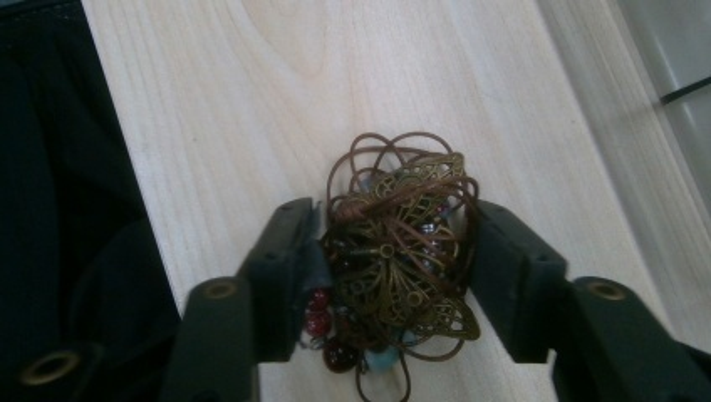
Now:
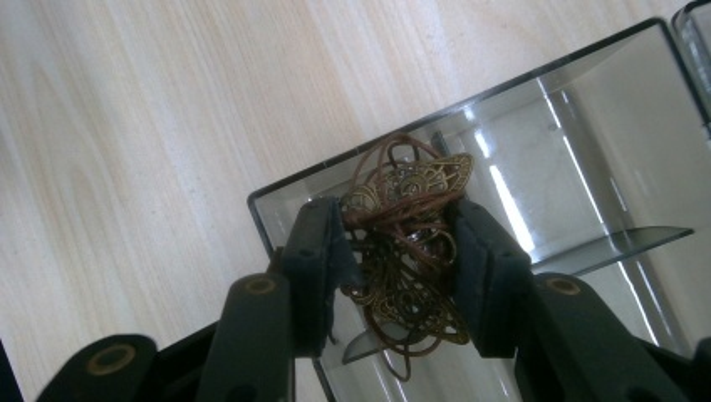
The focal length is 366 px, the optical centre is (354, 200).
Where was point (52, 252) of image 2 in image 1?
out of view
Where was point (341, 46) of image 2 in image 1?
out of view
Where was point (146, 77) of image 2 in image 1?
out of view
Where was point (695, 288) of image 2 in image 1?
out of view
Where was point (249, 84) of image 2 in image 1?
out of view
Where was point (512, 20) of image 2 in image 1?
out of view
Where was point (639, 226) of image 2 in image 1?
out of view
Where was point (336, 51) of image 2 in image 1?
out of view
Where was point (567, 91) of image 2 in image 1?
out of view
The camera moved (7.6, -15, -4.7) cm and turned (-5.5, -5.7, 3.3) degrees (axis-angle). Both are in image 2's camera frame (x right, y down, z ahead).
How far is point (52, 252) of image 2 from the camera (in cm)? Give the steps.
In image 1: out of view, so can't triangulate
Depth ≈ 16.4 cm
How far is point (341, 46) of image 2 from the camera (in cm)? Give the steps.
In image 1: out of view, so can't triangulate
Depth ≈ 14.6 cm
